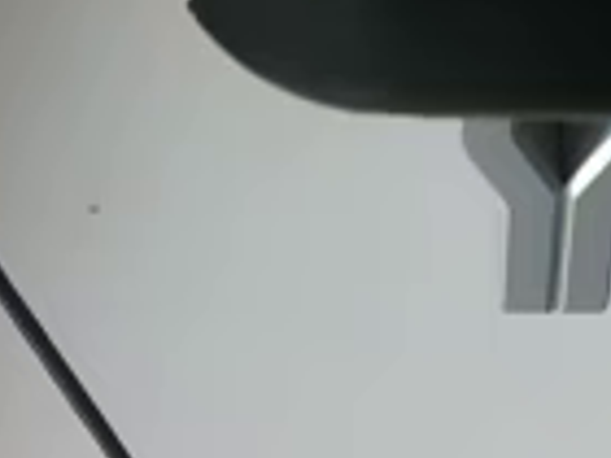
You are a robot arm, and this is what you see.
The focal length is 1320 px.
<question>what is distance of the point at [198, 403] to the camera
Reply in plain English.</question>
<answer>The estimated depth of the point at [198, 403] from the camera is 45.1 cm.</answer>
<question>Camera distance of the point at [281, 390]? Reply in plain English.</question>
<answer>The point at [281, 390] lies at roughly 43.8 cm from the camera.</answer>
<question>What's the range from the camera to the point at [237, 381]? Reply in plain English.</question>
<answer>In this image, the depth of the point at [237, 381] is roughly 44.8 cm.</answer>
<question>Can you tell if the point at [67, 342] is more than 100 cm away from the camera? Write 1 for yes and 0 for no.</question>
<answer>0</answer>
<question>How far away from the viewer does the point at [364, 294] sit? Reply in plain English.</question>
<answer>The point at [364, 294] appears at a camera distance of 44.0 cm.</answer>
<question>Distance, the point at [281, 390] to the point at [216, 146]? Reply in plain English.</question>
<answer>The distance from the point at [281, 390] to the point at [216, 146] is 10.9 cm.</answer>
